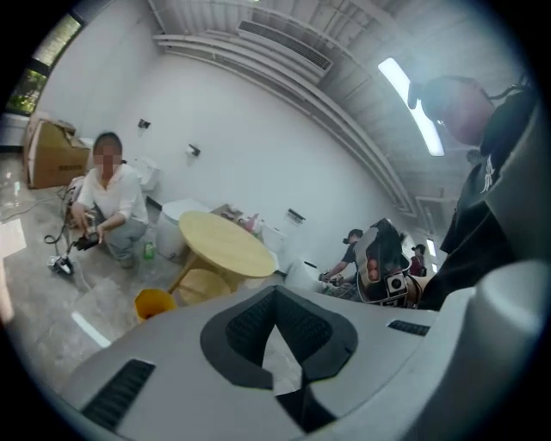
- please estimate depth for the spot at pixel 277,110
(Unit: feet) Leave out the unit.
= 5.2
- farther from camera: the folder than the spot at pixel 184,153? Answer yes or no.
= not in this picture
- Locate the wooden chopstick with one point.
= not in this picture
